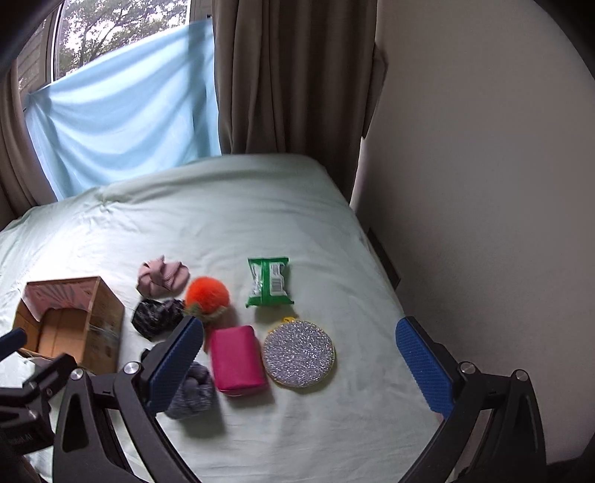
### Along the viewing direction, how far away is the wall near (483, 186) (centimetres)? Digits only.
31.1

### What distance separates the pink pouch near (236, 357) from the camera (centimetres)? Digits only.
27.5

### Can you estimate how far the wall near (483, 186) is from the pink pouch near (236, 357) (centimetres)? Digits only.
50.8

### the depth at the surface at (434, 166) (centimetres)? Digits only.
43.8

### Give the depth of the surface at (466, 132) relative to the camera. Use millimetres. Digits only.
318

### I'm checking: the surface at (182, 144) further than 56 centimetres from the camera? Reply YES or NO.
YES.

